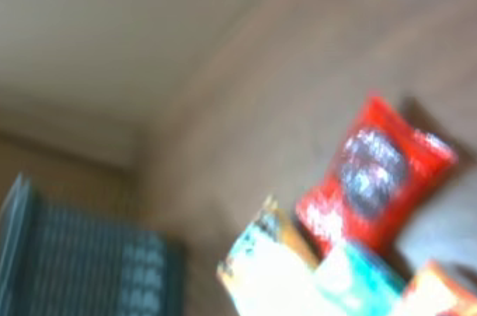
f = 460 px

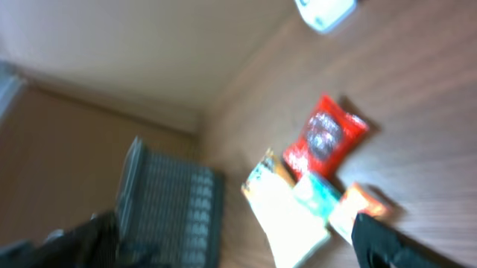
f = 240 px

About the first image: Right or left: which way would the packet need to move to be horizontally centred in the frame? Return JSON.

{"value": "left"}

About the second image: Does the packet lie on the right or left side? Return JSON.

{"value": "right"}

